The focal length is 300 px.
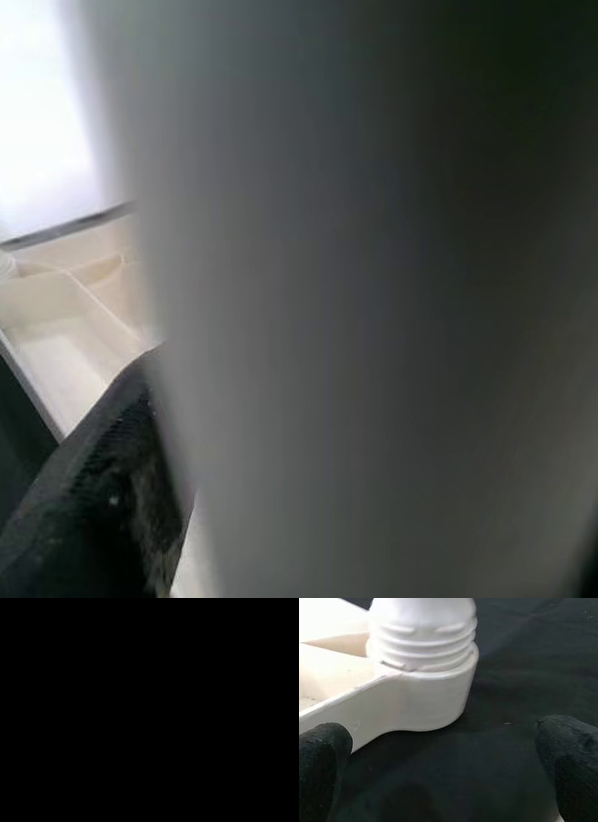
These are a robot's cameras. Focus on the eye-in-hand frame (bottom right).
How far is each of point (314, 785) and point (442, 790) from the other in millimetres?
93

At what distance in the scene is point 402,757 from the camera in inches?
6.73

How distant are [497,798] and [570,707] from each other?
0.107 m

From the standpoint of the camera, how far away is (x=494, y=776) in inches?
6.63

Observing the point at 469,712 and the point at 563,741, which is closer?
the point at 563,741

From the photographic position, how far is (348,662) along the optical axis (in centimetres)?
17.2

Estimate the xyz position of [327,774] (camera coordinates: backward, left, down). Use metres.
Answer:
(-0.077, 0.032, 0.017)

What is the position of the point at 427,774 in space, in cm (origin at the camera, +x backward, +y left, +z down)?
(-16.3, 1.2, 3.5)

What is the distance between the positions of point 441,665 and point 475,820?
0.082 m

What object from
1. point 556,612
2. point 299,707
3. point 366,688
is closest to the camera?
point 366,688

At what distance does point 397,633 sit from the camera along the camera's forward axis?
15.0 cm

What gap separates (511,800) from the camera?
16.0 centimetres

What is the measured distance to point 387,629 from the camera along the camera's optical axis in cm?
15.1

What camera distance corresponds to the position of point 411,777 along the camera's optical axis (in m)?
0.161

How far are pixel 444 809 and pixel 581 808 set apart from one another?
3.27 inches

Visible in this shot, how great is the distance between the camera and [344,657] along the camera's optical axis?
0.172m

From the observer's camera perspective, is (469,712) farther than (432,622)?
Yes

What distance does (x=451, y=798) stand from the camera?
154 mm

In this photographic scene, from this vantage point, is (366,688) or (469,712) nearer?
(366,688)

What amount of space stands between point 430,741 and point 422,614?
7.5 centimetres

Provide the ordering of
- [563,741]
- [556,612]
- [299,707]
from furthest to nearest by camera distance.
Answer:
[556,612]
[299,707]
[563,741]

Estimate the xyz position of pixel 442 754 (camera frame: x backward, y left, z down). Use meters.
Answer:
(-0.175, 0.004, 0.025)
